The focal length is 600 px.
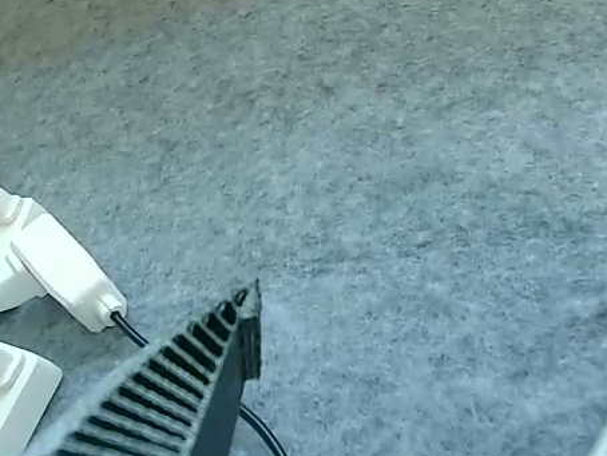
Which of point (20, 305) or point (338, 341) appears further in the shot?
point (20, 305)

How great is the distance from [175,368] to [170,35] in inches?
11.33

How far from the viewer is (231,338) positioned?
0.110 m

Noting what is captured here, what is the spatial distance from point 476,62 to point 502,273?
0.356 feet

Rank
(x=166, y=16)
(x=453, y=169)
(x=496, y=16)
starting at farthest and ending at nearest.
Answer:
(x=166, y=16) → (x=496, y=16) → (x=453, y=169)

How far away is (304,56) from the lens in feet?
1.003

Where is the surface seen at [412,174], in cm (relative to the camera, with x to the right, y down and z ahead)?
(4.4, -2.2, 24.6)

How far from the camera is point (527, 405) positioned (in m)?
0.187

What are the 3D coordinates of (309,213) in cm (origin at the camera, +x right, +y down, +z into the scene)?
(0.2, -0.6, 24.8)

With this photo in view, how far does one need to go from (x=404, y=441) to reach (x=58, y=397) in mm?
131

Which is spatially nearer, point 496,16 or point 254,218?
point 254,218

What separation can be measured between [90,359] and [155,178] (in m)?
0.089

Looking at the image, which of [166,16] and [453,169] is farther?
[166,16]

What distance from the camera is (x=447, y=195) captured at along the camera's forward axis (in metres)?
0.236

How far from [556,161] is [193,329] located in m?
0.174

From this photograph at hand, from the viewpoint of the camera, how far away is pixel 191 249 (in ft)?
0.833

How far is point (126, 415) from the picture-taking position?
0.292 feet

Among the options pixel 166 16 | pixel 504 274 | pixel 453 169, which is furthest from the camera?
pixel 166 16

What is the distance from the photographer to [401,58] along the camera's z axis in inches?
11.27

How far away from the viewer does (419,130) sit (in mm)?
258

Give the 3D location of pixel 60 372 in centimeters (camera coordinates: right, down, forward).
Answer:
(-9.4, 5.6, 23.3)

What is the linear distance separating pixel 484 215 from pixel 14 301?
0.190 meters

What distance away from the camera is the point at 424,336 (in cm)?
20.7
